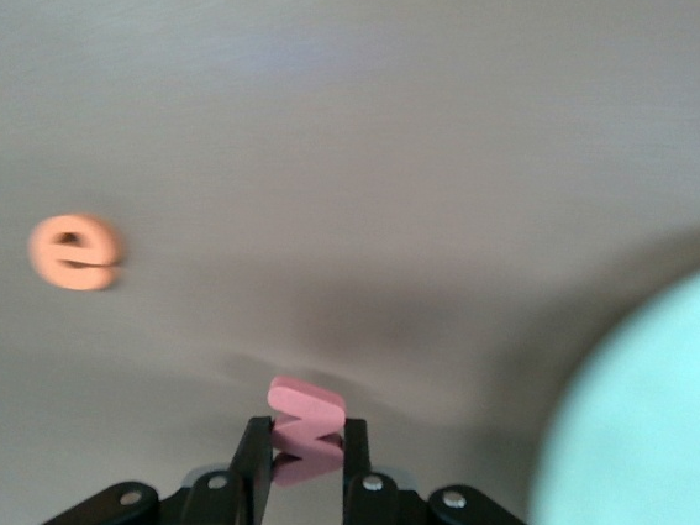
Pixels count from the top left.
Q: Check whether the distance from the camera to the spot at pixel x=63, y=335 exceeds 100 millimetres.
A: Yes
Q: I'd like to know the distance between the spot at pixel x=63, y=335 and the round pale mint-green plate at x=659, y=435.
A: Approx. 230 millimetres
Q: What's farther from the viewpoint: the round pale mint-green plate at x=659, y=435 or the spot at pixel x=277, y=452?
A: The round pale mint-green plate at x=659, y=435
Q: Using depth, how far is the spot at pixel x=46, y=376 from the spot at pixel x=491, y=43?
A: Approx. 198 millimetres
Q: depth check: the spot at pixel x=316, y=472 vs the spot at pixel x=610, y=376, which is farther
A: The spot at pixel x=610, y=376
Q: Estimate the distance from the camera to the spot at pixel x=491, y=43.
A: Approx. 159 millimetres
